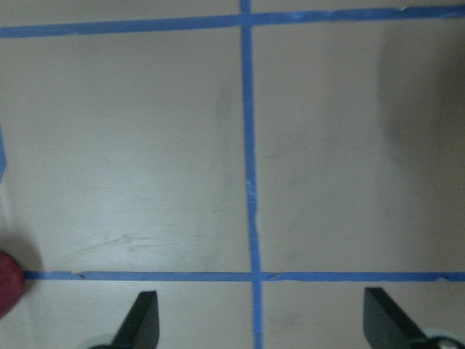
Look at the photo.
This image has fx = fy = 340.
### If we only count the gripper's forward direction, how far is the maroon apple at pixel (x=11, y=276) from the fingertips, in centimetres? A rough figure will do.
17 cm in the pointing direction.

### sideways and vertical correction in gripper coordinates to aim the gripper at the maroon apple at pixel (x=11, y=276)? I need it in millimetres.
You'd move 236 mm left and 65 mm down.

